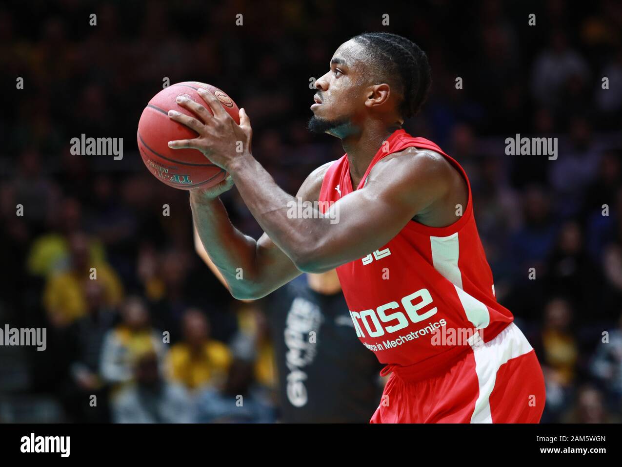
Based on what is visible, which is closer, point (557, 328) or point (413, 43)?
point (413, 43)

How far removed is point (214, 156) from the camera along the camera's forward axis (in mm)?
3228

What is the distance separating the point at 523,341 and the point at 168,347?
4471 mm

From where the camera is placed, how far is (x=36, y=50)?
31.8ft

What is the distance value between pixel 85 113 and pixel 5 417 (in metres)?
3.51

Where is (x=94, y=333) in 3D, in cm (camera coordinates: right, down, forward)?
(-195, 90, 744)

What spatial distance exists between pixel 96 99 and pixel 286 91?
212cm

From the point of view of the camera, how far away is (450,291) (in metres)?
3.36

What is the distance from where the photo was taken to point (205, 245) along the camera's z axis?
383cm

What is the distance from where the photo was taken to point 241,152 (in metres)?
3.25

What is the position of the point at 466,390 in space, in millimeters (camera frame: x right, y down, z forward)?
(632, 635, 3346)

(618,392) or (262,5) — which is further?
(262,5)

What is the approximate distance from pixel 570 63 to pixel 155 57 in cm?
472

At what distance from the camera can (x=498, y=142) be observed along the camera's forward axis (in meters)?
8.71

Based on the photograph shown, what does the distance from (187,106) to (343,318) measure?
227cm

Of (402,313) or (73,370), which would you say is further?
(73,370)

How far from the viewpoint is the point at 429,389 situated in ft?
11.4

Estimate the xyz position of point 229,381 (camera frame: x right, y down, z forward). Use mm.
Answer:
(-699, 1263, 7029)

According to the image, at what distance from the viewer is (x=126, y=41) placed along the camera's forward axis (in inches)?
386

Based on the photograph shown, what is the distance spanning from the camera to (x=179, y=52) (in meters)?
9.66

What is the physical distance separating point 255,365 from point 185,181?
13.2ft
